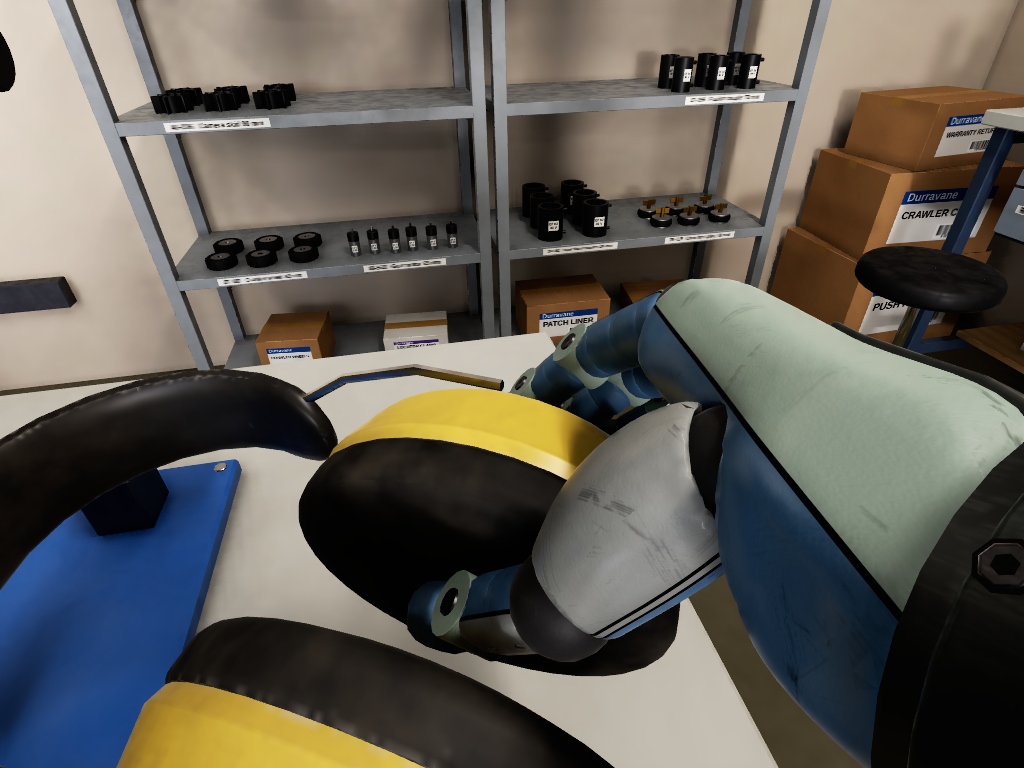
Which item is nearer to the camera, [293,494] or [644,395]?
[644,395]

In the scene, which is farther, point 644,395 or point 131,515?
point 131,515

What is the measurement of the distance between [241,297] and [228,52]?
78.2 cm

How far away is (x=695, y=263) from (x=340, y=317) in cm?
144.5

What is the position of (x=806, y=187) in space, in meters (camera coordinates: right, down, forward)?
(1.189, -0.793, 2.227)

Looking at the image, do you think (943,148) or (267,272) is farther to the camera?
(943,148)

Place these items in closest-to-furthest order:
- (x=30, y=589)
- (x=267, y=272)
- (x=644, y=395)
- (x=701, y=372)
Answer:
(x=701, y=372) < (x=644, y=395) < (x=30, y=589) < (x=267, y=272)

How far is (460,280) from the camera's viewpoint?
214.7 centimetres

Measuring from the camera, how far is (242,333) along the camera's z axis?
6.709 ft

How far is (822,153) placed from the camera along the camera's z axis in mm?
2090

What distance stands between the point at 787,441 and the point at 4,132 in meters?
2.276

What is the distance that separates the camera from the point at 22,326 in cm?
191.2

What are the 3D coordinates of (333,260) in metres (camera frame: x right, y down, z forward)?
(-0.527, -0.365, 1.629)

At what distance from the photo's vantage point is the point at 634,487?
76 millimetres

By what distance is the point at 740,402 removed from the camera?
7.2cm

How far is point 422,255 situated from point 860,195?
5.034ft

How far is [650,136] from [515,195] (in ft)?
1.733

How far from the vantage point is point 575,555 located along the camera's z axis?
3.24 inches

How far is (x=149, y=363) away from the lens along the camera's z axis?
81.82 inches

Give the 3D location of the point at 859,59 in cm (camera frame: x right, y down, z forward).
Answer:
(125.0, -116.8, 198.6)

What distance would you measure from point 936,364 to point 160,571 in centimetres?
34.5

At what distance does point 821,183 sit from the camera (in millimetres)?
2111

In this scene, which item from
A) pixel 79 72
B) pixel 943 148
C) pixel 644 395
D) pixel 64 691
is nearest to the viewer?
pixel 644 395
